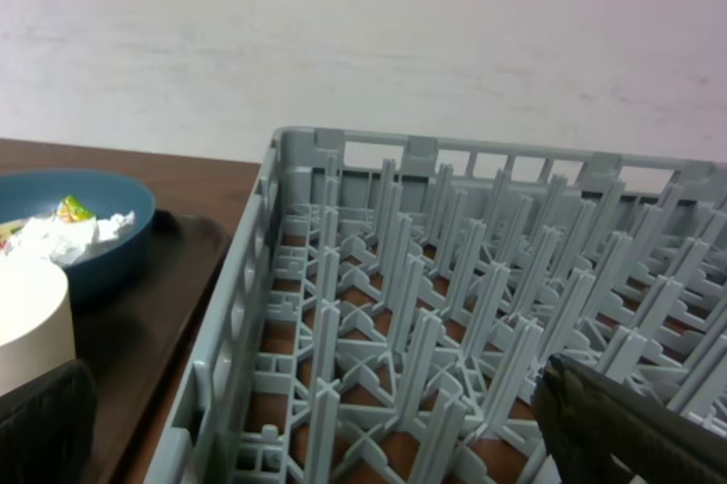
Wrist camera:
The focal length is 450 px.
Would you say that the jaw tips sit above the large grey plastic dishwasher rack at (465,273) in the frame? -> no
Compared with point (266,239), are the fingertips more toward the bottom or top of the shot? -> bottom
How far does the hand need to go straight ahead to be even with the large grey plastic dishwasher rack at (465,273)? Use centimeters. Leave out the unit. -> 22.9
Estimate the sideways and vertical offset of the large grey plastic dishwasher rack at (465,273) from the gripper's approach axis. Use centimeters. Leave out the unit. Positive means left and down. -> (-11.9, 10.0)
